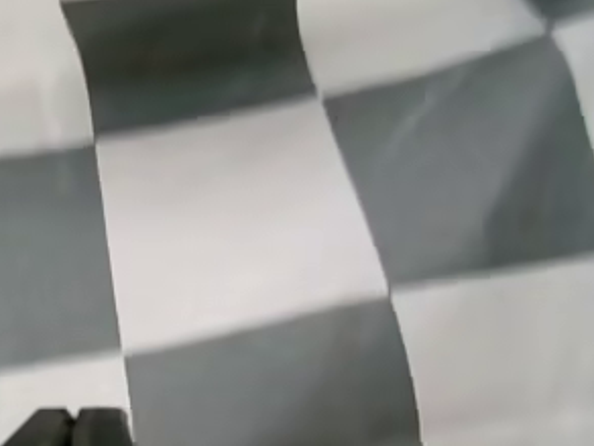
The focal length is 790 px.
Looking through the camera, pixel 487,440 is about 45 centimetres away.
The actual distance between pixel 139,389 and pixel 503,292 is close to 22 centimetres.
The camera's distance to pixel 407,282 comes out to 47 centimetres.
The camera's distance to pixel 456,261 comes out to 48 centimetres.
